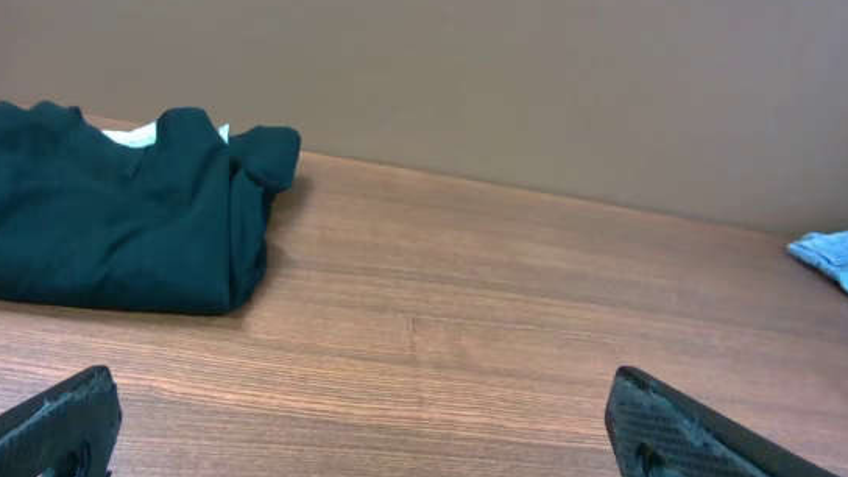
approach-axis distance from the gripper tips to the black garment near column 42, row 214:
237mm
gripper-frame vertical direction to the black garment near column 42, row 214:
down
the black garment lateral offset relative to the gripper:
left: 222mm
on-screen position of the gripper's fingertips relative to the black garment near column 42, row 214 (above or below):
below
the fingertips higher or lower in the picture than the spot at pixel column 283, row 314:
lower
